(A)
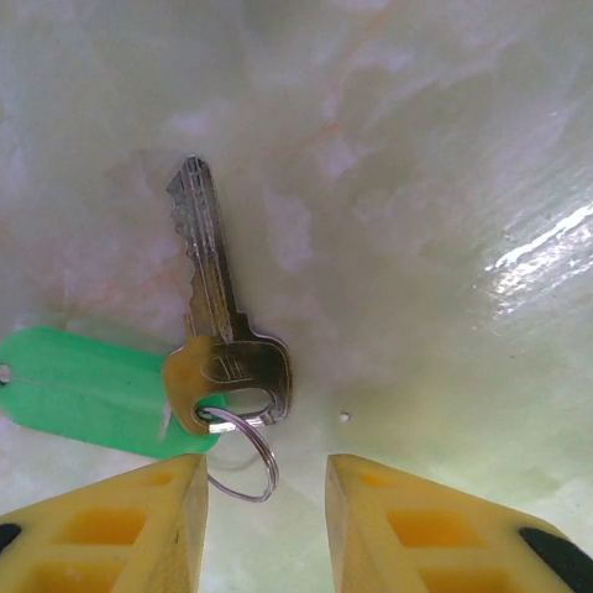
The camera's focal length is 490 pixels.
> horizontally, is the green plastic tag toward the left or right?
Left
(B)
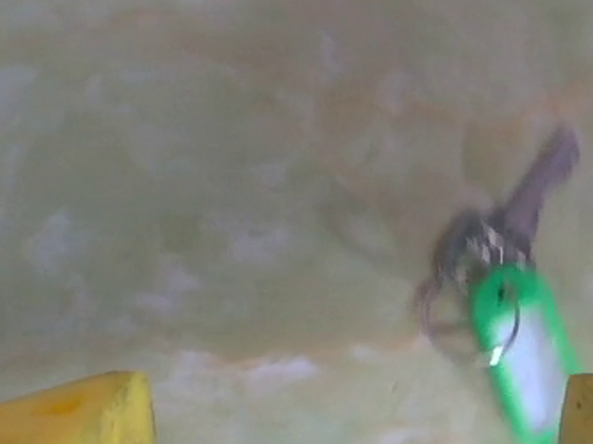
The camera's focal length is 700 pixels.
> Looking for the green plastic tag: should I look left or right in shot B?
Right
